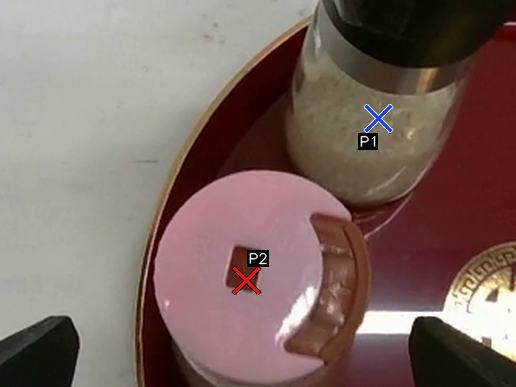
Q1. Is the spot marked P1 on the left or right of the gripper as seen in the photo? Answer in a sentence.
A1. To bring the tool in line with the spot marked P1, nudge it right.

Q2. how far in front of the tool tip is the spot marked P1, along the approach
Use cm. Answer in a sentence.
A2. Along the gripper's pointing direction, the spot marked P1 lies ahead of the fingertips by 7cm.

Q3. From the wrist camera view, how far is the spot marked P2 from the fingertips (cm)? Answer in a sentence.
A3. The separation between the fingertips and the spot marked P2 measures 3cm.

